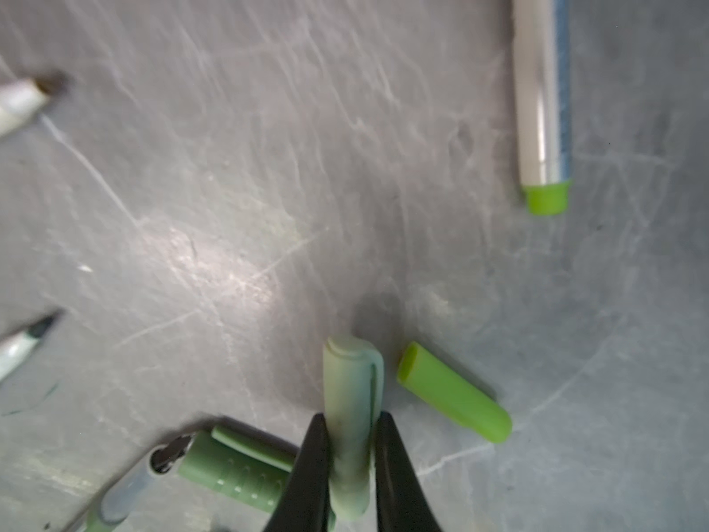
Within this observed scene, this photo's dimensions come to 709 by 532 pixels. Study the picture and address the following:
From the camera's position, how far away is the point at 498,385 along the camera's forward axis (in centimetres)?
10.3

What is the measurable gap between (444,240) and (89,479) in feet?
0.506

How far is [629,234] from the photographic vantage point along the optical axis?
0.282ft

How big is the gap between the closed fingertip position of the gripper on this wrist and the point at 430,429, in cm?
3.0

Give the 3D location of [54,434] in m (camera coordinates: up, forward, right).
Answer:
(-0.056, 0.107, -0.107)

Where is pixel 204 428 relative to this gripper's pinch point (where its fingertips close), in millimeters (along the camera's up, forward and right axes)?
(-5, 11, -54)

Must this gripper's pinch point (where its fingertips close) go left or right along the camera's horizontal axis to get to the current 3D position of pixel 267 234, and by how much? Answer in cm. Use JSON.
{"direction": "left", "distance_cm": 2.5}

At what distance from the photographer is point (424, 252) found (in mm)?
87

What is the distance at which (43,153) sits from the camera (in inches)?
3.02

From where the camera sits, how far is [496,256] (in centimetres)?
8.8

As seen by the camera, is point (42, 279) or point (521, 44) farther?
point (42, 279)

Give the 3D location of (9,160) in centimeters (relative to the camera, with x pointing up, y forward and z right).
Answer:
(2.6, 7.7, -9.1)

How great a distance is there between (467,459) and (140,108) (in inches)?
5.78

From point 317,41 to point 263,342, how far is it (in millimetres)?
80

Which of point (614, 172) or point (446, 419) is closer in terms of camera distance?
point (614, 172)

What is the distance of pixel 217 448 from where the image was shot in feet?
0.332

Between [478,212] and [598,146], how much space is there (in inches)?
1.33

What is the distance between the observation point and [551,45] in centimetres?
6.4

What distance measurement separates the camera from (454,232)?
85 mm

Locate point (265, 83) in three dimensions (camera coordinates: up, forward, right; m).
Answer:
(0.042, 0.072, -0.022)

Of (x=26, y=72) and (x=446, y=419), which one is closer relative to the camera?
(x=26, y=72)

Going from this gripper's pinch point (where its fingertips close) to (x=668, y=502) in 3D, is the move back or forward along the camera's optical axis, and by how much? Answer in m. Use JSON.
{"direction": "forward", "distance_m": 0.026}

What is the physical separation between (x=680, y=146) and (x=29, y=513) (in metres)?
0.251

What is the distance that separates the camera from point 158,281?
8.9 cm
